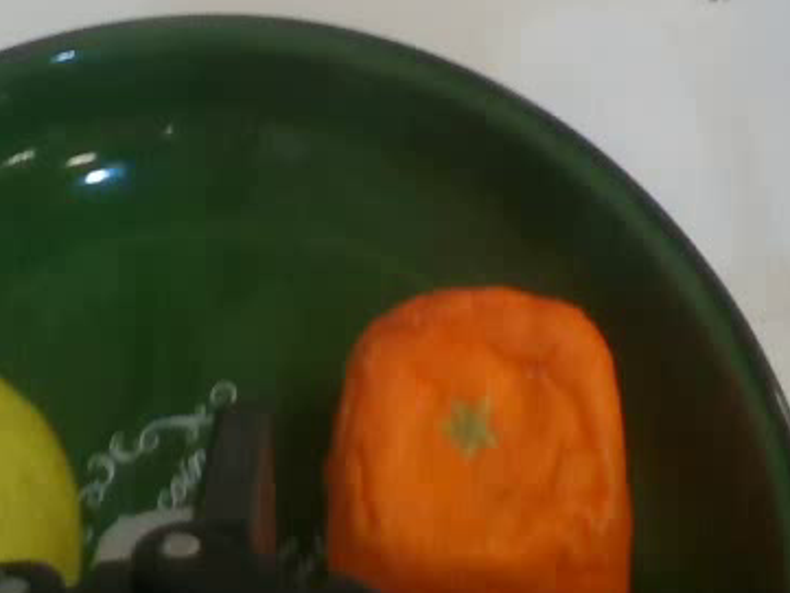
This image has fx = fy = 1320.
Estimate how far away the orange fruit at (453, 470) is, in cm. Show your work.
Actual span ≈ 4.9 cm
Endpoints: (327, 470), (626, 470)
Apparent span = 626 - 327 = 299 px
Depth = focal length · actual span / apparent span = 1320 · 4.9 / 299 = 21.6 cm
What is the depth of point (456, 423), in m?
0.217
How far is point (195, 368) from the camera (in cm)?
27.5
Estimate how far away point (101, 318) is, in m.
0.279
